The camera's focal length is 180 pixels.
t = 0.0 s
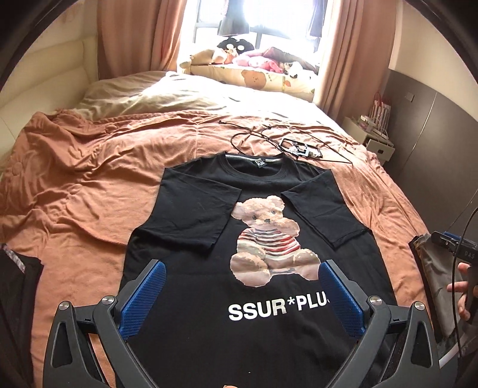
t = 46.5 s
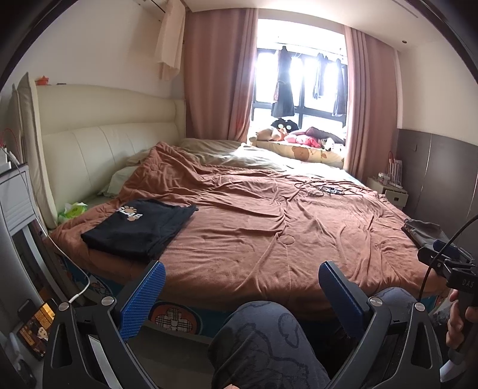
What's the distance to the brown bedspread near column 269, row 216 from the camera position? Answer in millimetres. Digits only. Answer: 735
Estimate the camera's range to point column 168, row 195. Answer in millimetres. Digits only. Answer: 841
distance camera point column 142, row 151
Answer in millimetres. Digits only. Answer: 1158
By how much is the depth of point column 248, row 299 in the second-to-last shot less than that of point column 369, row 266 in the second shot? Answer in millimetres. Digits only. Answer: 160
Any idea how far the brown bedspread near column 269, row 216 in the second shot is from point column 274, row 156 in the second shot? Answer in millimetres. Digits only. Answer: 982
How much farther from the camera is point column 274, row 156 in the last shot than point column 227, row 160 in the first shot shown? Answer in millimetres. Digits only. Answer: 1069
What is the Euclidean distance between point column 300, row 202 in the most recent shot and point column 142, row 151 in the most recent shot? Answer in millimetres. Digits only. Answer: 1122
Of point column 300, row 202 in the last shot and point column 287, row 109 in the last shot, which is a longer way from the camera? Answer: point column 287, row 109 in the last shot
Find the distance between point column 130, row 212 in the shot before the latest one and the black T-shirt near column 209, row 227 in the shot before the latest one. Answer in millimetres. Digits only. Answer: 200
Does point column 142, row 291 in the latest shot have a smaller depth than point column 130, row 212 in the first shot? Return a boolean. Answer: true
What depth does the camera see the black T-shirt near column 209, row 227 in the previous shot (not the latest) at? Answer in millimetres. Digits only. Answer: 365
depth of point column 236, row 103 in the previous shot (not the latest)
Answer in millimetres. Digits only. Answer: 903
